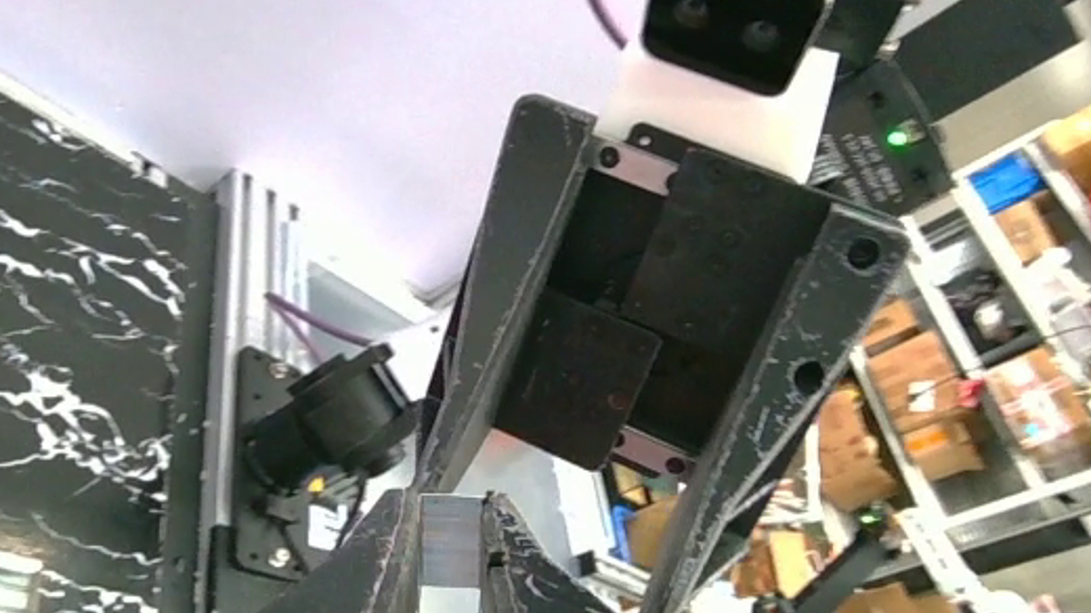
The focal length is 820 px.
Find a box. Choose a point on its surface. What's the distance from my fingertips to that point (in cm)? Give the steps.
Where the fingertips would meet: at (443, 508), depth ~ 14.9 cm
Box: at (1022, 221), depth ~ 352.8 cm
Ahead = object depth - fingertip depth = 352.8 - 14.9 = 337.9 cm
Right of the fingertips ~ 248.2 cm
Down from the fingertips ~ -80.8 cm
Straight-line distance = sqrt(ahead**2 + right**2 + down**2) = sqrt(337.9**2 + 248.2**2 + (-80.8)**2) = 427.0 cm
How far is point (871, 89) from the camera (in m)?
0.256
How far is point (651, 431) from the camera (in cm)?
25.1
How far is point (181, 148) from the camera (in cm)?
75.8
